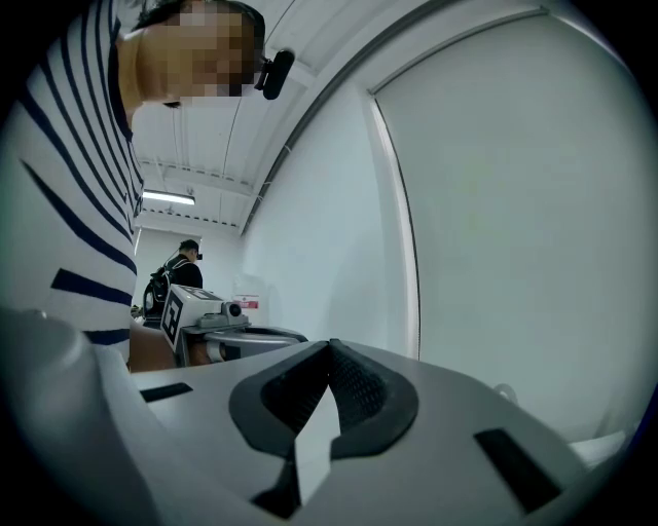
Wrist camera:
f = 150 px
(1) Distance of the spot at pixel [349, 272] relative to the spot at pixel [311, 183]? Report lengths in millimetres. Digits only.
Solution: 648
(2) How far from the camera would you say the spot at pixel [232, 259] is? Report lengths in millimetres. Digits only.
Solution: 3327
(3) depth from camera for the spot at pixel [430, 314]
Report lengths in millimetres. Digits only.
Solution: 419
(4) How far away from the viewer does the spot at pixel [349, 272] sit? Report lengths in millimetres. Digits only.
Solution: 518
(5) Which is the far one, the spot at pixel [330, 242] or the spot at pixel [311, 183]?
Solution: spot at pixel [311, 183]
(6) I'd like the distance from the camera to the spot at pixel [380, 313]. Report lengths in millimetres. Digits only.
Solution: 396
(7) Quick sanity check: the spot at pixel [331, 290] more than 900 millimeters out from the camera?
Solution: no
